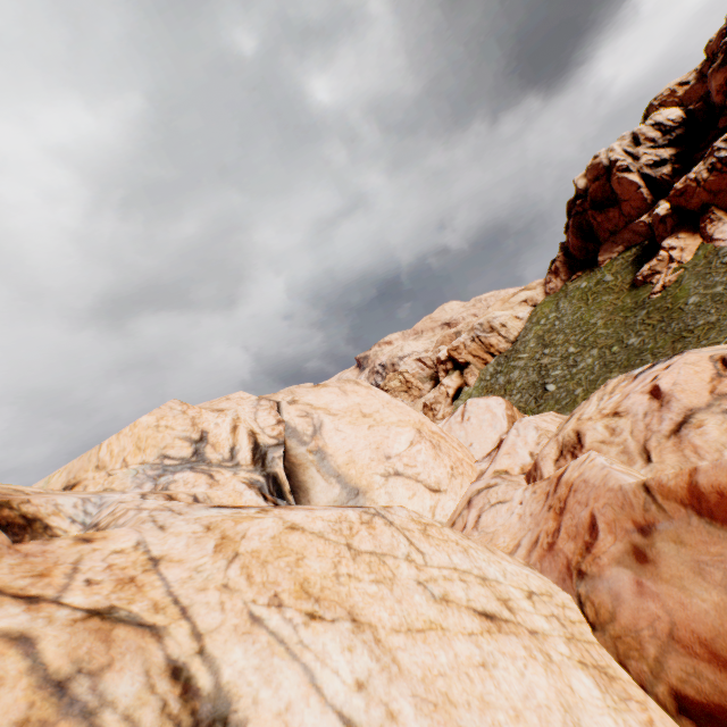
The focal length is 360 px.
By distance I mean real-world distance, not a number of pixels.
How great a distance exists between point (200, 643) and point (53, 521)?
3.92 m

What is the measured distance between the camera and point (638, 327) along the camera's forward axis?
105 feet

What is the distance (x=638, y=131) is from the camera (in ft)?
141

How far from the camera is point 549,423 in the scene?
14.8 meters

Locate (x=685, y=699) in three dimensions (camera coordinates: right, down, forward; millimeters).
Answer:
(4340, 4523, 4898)

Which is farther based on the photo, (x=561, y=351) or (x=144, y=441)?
(x=561, y=351)

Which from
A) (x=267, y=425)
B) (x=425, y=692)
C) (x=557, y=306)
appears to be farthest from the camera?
(x=557, y=306)

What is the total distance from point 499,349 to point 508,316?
5.58m

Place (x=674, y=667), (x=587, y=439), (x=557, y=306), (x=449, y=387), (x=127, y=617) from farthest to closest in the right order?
(x=449, y=387)
(x=557, y=306)
(x=587, y=439)
(x=674, y=667)
(x=127, y=617)

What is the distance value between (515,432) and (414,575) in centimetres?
1036

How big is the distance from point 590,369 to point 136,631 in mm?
39110

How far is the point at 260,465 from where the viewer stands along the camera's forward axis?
10.6 m

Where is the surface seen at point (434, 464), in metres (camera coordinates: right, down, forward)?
(2.86, 4.04, 14.62)

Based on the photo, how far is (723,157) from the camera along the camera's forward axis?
3055cm

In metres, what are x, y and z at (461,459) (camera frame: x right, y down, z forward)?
(4.27, 4.17, 15.80)

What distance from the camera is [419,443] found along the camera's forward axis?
15406 millimetres

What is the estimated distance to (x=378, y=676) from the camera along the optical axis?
4031 millimetres

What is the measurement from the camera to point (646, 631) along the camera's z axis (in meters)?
5.41

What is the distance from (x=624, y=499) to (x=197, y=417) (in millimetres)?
10738

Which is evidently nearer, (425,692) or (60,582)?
(60,582)

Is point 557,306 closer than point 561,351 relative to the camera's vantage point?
No

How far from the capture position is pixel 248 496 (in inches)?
348

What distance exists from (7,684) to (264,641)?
2.12 meters
